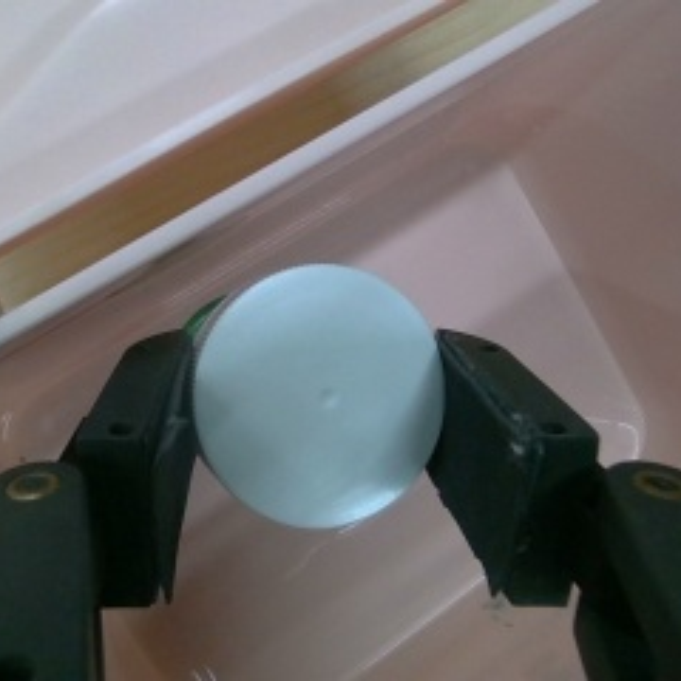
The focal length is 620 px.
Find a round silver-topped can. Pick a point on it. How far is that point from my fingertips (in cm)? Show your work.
Where the fingertips would meet: pixel (305, 381), depth: about 11.4 cm
Round silver-topped can: pixel (319, 395), depth: about 9.3 cm
Forward = object depth - fingertip depth = 9.3 - 11.4 = -2.1 cm
Right of the fingertips: about 0.0 cm
Down from the fingertips: about 0.1 cm
Total distance = sqrt(forward^2 + right^2 + down^2) = sqrt((-2.1)^2 + 0.0^2 + 0.1^2) = 2.1 cm
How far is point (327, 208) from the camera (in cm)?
21.4
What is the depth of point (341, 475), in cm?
9.3
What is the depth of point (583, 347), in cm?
23.6
